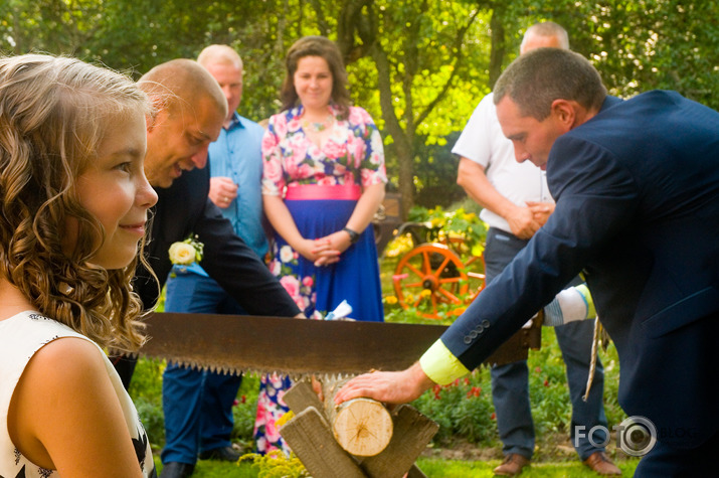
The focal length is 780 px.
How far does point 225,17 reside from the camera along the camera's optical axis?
1606 centimetres

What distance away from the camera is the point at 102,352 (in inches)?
55.1

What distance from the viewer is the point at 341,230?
5285 mm

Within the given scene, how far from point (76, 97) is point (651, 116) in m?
2.11

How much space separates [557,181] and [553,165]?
68 millimetres

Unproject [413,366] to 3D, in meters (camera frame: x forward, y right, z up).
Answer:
(3.07, 0.21, -0.50)

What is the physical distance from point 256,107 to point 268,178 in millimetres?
7481

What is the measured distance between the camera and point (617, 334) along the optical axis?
2.83m

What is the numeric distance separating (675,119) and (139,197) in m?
2.06

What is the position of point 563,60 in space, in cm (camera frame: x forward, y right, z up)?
(326, 85, 74)

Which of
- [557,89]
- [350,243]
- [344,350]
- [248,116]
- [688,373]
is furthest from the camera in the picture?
[248,116]

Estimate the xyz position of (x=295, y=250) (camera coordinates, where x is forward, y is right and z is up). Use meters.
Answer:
(5.29, -0.44, -0.07)

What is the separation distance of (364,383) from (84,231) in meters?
1.84

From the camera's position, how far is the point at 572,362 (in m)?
5.20

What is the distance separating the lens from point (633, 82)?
11336mm

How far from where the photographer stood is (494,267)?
524cm

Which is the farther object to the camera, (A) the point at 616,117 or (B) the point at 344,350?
(B) the point at 344,350

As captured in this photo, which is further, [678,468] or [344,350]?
[344,350]

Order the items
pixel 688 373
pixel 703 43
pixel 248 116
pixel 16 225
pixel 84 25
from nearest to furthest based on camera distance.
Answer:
pixel 16 225 < pixel 688 373 < pixel 703 43 < pixel 248 116 < pixel 84 25

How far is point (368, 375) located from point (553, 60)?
1.52 m

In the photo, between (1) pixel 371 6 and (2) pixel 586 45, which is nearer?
(2) pixel 586 45

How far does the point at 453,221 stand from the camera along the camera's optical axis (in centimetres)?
1044

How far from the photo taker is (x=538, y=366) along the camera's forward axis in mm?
7176
